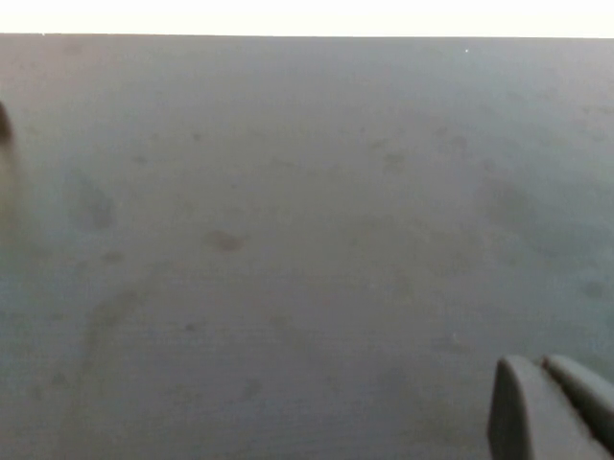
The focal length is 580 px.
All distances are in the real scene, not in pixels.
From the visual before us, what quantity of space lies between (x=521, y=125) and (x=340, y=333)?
263 mm

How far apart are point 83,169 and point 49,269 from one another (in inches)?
3.40

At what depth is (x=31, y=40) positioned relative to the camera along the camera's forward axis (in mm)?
496

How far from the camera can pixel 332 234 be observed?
340mm

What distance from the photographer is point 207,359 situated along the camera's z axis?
0.880ft

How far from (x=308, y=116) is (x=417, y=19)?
9.07 inches

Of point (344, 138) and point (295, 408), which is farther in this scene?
point (344, 138)

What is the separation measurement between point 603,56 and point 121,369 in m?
0.551

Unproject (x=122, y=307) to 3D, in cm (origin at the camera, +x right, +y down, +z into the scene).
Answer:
(-8.9, 3.1, 28.4)

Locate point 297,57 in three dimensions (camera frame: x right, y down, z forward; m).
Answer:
(-0.006, -0.165, 0.517)

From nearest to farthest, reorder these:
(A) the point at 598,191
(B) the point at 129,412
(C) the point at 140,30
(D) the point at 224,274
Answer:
(B) the point at 129,412 → (D) the point at 224,274 → (A) the point at 598,191 → (C) the point at 140,30

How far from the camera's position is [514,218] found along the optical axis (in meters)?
0.369

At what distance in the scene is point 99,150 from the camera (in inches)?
14.80

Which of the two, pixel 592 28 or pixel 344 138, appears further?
pixel 592 28

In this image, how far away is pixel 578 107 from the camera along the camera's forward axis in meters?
0.486

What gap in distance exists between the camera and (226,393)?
258mm

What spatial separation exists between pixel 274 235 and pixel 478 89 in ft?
0.854

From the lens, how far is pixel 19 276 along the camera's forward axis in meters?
0.291

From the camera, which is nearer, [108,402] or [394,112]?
[108,402]

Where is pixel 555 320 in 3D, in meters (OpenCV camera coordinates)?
(0.133, 0.041, 0.310)

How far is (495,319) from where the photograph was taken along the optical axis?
0.306m

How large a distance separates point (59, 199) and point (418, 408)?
8.96 inches

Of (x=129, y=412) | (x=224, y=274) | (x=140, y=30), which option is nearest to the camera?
(x=129, y=412)
